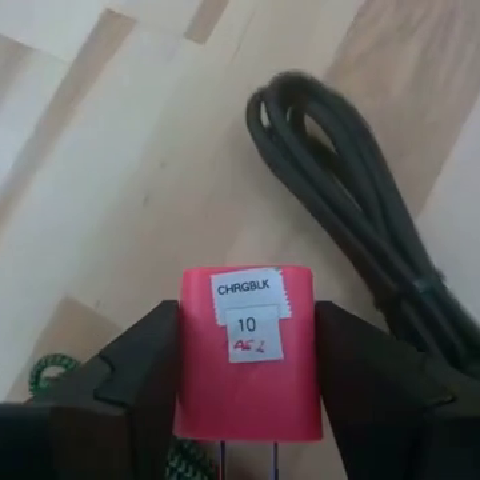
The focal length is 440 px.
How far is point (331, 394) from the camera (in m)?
0.091
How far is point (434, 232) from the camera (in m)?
0.130
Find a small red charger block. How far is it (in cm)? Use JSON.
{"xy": [250, 388], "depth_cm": 9.1}
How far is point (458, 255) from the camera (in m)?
0.128
